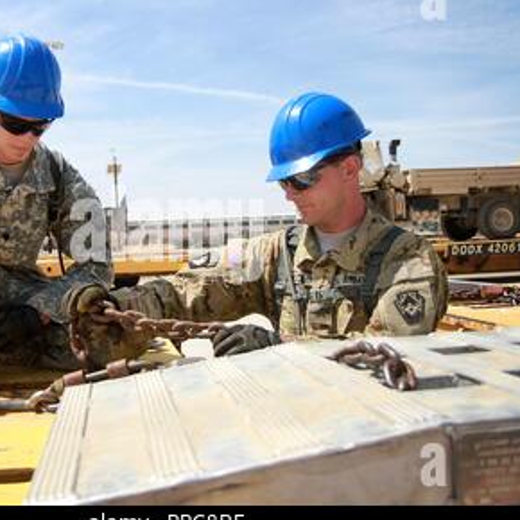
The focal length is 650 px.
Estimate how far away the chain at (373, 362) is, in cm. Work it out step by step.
Edges: (338, 348), (417, 386)
True size ≈ 16.8 cm
Apparent size = √((417 - 338)² + (386 - 348)²) = 88 px
Depth = focal length × true size / apparent size = 650 × 16.8 / 88 = 124.1 cm
